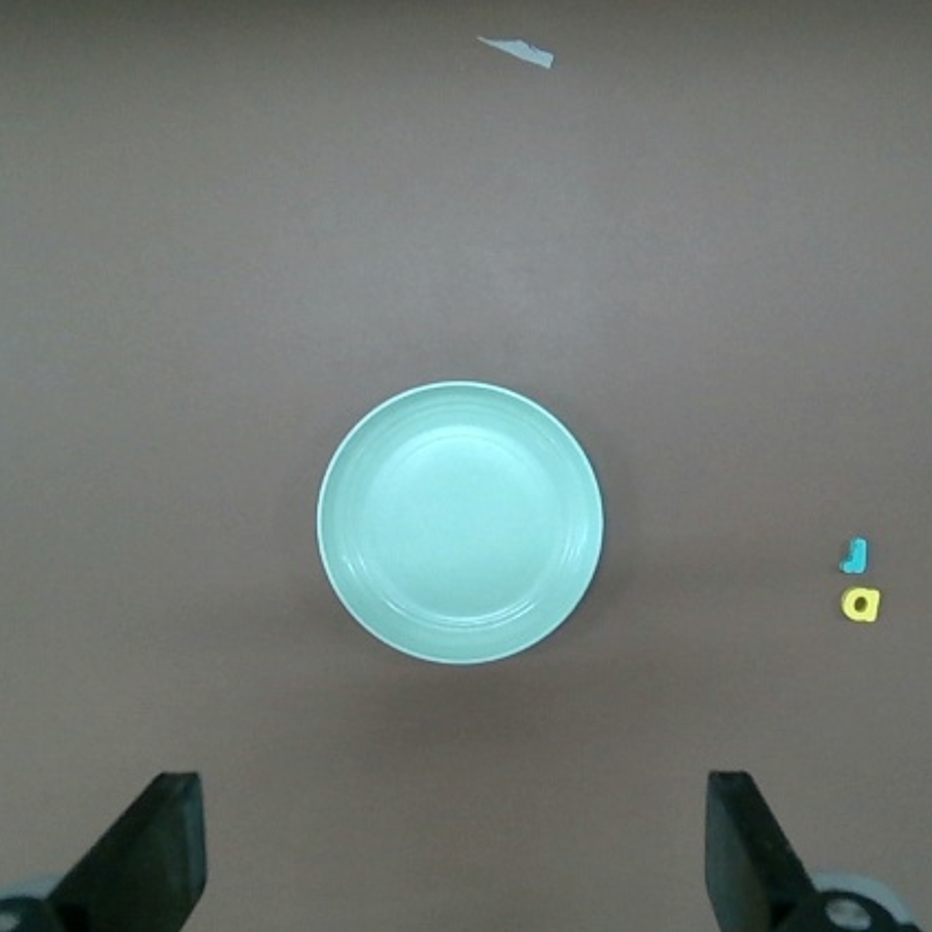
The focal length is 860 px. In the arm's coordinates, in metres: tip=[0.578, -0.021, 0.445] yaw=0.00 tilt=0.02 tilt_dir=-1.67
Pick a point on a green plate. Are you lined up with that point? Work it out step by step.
Green plate: at (457, 501)
Where the gripper would land: (499, 488)
Error right in the picture ≈ -0.030 m
Error up in the picture ≈ -0.009 m
Picture right, in the arm's axes = (cos(yaw), sin(yaw)) = (cos(0.00), sin(0.00)) = (1.000, 0.000)
Picture up, in the arm's axes = (-sin(yaw), cos(yaw)) = (0.000, 1.000)
Move = error right × picture right + error up × picture up = -0.030 × (1.000, 0.000) + (-0.009) × (0.000, 1.000) = (-0.030, -0.009) m
Target = tip + move = (0.578, -0.021) + (-0.030, -0.009) = (0.548, -0.030) m
Length of the move = √((-0.030)² + (-0.009)²) = 0.031 m
Lined up (within 0.02 m)? 0.031 ≥ 0.02, so no
